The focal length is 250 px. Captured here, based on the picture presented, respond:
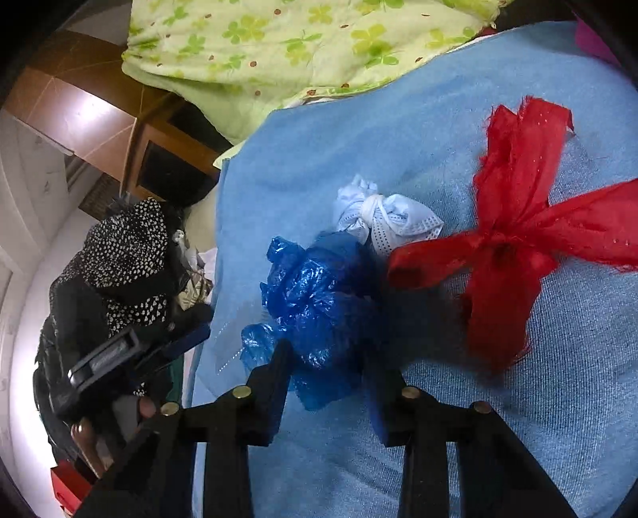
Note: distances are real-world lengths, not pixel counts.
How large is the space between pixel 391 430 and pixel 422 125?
0.817ft

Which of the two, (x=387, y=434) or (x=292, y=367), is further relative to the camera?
(x=292, y=367)

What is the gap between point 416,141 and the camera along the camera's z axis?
0.188 m

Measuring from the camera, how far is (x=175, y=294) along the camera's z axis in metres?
0.513

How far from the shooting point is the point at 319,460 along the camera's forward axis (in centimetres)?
12.8

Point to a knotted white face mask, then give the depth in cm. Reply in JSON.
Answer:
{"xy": [383, 219], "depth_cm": 13.6}

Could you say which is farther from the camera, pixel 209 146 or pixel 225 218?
pixel 209 146

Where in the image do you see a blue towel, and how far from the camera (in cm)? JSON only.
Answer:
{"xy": [439, 131], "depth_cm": 17.1}

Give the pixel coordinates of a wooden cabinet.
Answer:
(100, 119)

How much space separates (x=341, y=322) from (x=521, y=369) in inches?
3.43

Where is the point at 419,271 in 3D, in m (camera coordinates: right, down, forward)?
(0.046, -0.005, 0.110)

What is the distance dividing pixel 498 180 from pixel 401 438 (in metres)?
0.110

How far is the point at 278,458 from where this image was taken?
15.2cm

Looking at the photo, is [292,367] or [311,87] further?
[311,87]

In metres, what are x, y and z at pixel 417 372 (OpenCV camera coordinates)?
(0.048, 0.046, 0.111)

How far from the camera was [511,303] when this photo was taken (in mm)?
77

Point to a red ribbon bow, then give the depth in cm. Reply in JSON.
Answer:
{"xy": [514, 239], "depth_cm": 7.6}

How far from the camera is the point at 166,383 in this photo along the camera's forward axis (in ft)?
1.235

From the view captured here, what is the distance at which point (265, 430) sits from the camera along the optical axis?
64mm

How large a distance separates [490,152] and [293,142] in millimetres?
322

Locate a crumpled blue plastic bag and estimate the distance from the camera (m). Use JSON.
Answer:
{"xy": [315, 303], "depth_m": 0.118}

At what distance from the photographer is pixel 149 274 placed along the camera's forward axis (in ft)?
1.668
